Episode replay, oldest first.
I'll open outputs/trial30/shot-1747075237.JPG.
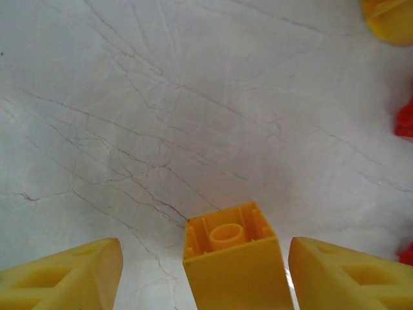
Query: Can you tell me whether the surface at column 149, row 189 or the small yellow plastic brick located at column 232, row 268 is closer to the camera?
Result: The small yellow plastic brick located at column 232, row 268, it seems.
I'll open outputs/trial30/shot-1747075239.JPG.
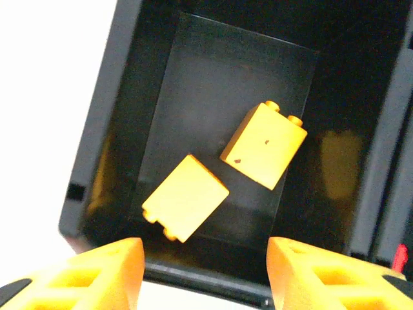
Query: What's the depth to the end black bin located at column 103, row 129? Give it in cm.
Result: Roughly 9 centimetres from the viewpoint.
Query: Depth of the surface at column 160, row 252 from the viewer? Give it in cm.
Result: 14 centimetres from the camera.
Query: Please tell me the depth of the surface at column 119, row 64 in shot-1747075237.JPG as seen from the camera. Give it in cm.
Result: Approximately 10 centimetres.
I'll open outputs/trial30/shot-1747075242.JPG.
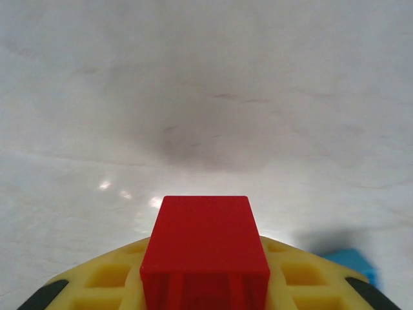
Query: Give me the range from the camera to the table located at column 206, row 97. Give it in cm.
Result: That's 13 centimetres.
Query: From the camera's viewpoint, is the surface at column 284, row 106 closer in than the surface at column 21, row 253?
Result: yes
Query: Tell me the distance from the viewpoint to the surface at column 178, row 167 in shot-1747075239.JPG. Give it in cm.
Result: I'd estimate 14 centimetres.
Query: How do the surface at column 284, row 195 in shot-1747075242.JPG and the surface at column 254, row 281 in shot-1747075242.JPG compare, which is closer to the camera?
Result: The surface at column 254, row 281 in shot-1747075242.JPG, I think.
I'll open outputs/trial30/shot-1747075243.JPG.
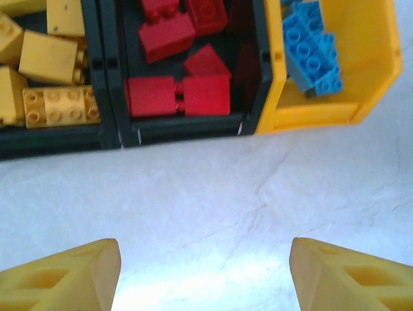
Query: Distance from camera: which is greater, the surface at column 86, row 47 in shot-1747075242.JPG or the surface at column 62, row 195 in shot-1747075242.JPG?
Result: The surface at column 62, row 195 in shot-1747075242.JPG is farther.
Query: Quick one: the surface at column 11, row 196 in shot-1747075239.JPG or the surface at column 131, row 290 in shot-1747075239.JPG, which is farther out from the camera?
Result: The surface at column 11, row 196 in shot-1747075239.JPG, by depth.
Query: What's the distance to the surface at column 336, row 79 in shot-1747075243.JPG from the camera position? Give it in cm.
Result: Somewhere near 26 centimetres.
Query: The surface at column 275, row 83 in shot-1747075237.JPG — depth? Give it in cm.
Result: 10 centimetres, roughly.
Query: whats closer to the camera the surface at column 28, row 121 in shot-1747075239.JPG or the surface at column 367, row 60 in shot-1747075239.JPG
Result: Going with the surface at column 367, row 60 in shot-1747075239.JPG.
